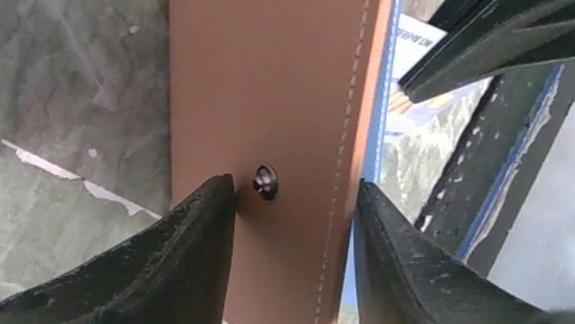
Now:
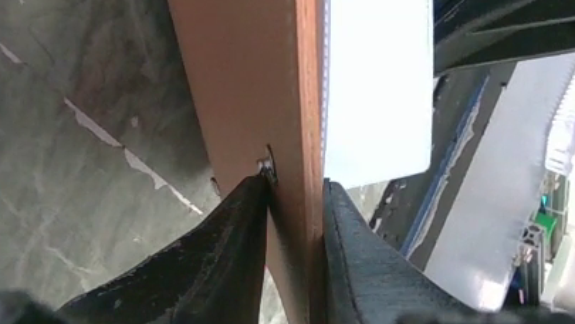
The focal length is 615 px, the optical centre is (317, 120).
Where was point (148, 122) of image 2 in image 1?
[110, 151]
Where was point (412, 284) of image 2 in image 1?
on the gripper
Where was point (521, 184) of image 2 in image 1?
out of view
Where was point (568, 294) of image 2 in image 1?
out of view
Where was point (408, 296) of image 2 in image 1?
on the gripper
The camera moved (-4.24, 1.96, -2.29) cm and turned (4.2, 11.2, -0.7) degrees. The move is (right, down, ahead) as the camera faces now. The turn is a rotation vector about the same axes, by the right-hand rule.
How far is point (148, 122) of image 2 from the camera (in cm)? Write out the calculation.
Same point in image 1: (110, 151)
Lens distortion: small
With the camera's turn undone = (110, 151) rotated by (-4.2, -11.2, 0.7) degrees = (-38, 198)
Parallax in x = -38 - 148 = -186 px
Pixels from centre = -38 - 317 = -355 px
Depth = (focal length × move right - pixels from centre × move ahead) / parallax = (615 × (-4.24) - (-355) × (-2.29)) / (-186) = (-2607.6 - 812.95) / (-186) = -3420.55 / (-186) = 18.4 cm
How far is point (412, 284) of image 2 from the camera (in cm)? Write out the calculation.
Same point in image 1: it moves with the camera, so can't triangulate
Depth by eye ≈ 8.3 cm
